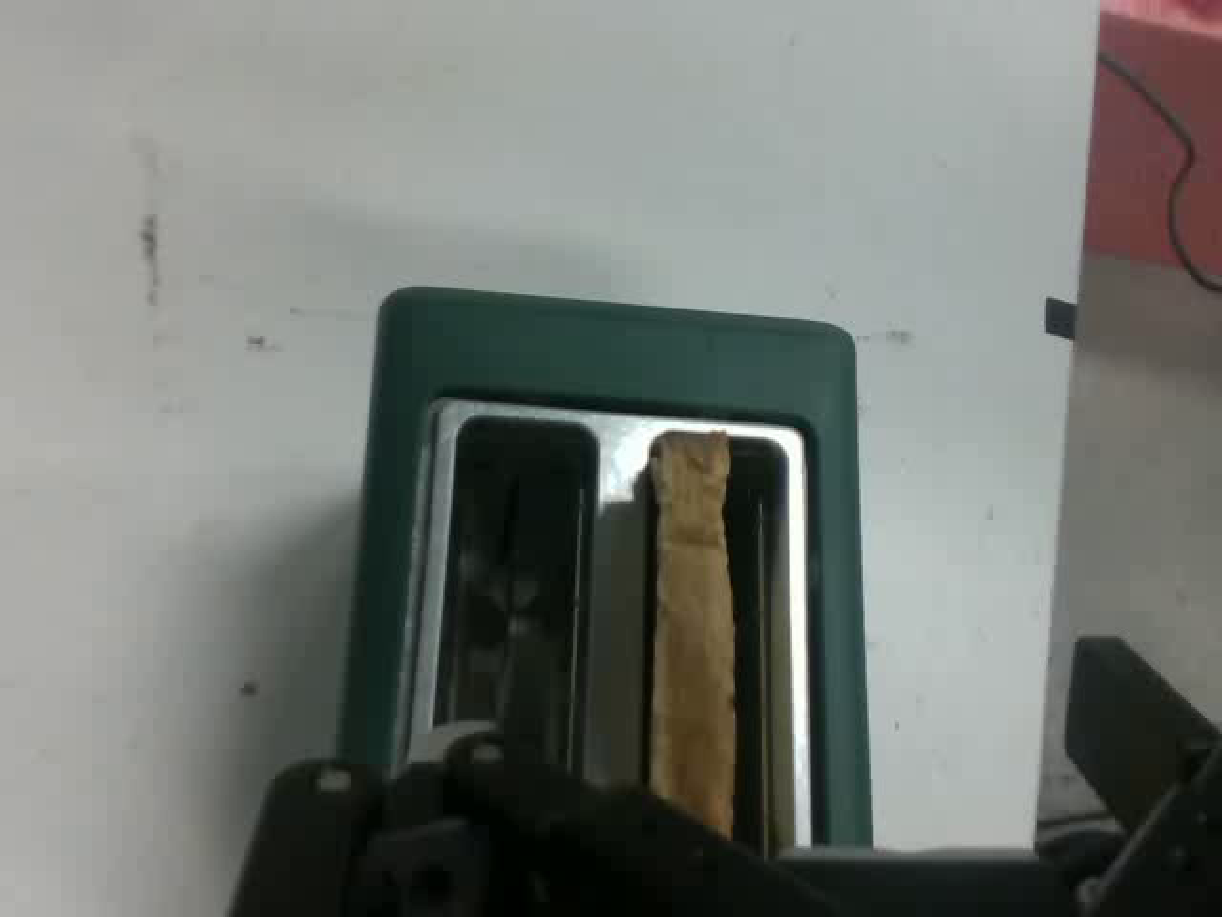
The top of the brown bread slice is 21.5 centimeters above the table.
